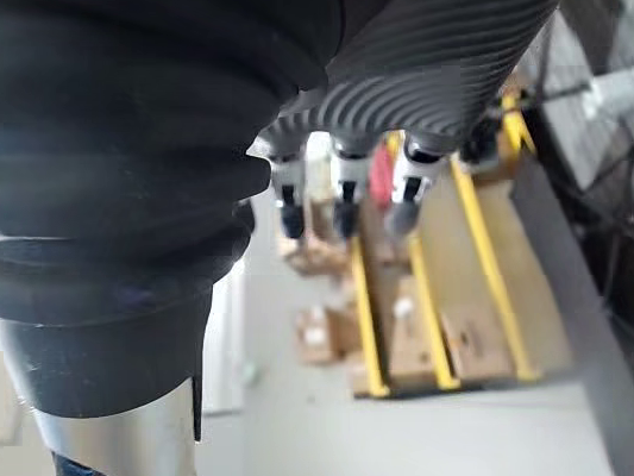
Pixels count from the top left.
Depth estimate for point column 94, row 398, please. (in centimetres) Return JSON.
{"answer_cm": 7.0}
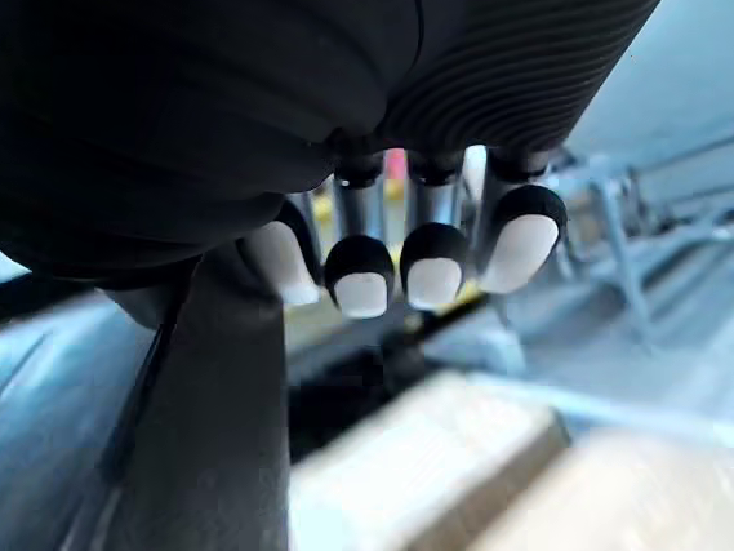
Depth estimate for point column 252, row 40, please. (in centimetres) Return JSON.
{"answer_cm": 4.4}
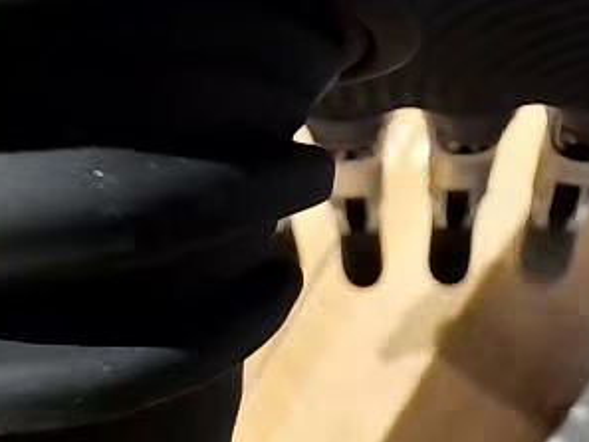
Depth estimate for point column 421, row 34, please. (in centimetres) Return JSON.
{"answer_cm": 7.0}
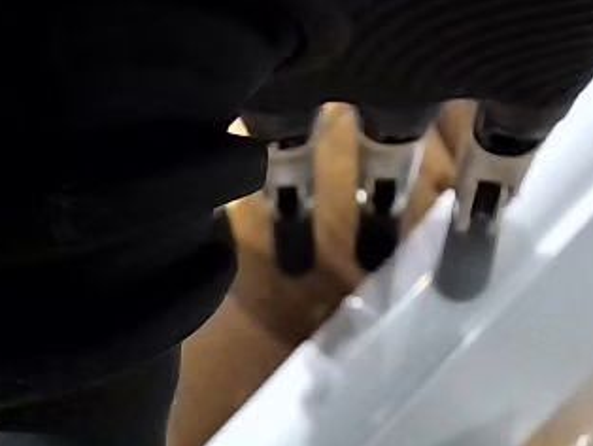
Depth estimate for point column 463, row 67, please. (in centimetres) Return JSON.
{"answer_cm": 8.4}
